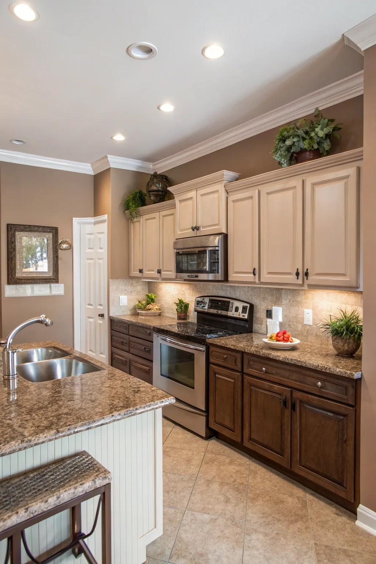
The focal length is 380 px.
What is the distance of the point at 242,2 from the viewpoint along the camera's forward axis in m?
1.92

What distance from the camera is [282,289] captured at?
10.8 ft

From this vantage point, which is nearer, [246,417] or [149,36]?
[149,36]

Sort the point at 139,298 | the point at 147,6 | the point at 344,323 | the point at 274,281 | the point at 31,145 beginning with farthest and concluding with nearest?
the point at 139,298 > the point at 31,145 > the point at 274,281 > the point at 344,323 > the point at 147,6

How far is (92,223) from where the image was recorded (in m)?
5.04

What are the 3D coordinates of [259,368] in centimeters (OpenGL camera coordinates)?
(53, -65, -281)

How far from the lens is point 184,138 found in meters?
3.90

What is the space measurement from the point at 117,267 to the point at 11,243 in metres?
1.26

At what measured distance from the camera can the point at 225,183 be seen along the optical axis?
11.1 ft

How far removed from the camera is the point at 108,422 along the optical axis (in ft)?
5.25

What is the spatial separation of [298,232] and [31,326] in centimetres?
341

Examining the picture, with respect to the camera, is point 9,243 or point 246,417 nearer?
point 246,417

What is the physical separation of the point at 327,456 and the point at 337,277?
1.14m

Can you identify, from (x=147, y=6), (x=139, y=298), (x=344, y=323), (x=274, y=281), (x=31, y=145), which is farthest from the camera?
(x=139, y=298)

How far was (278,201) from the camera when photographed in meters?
2.92

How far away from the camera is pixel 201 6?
77.0 inches

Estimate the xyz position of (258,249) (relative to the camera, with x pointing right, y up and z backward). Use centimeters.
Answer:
(59, 27, -311)

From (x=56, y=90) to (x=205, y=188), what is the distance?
4.88 ft

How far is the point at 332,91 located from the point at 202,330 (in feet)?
7.47

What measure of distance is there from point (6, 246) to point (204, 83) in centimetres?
300

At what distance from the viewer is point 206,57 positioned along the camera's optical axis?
2418mm

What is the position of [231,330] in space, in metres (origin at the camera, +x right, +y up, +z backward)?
(0.43, -0.48, -3.70)

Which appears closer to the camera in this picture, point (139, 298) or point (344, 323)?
point (344, 323)
